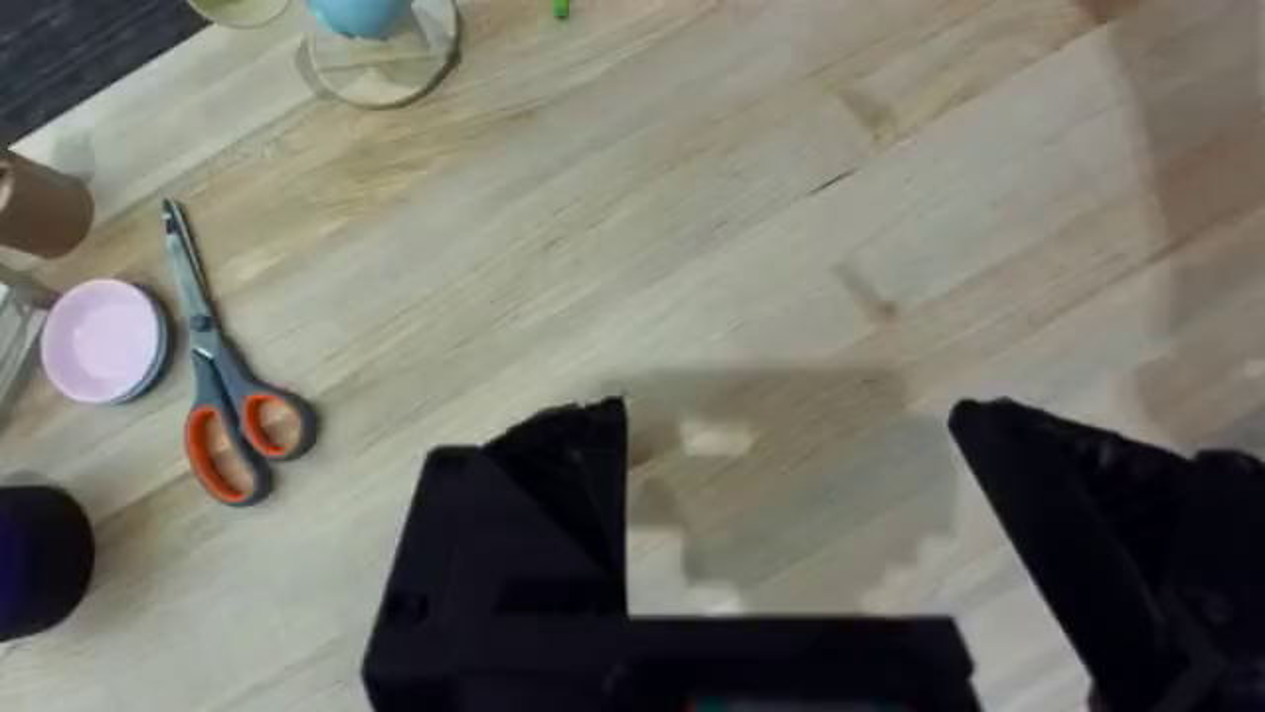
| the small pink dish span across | 3.4in |
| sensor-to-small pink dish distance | 18.3in |
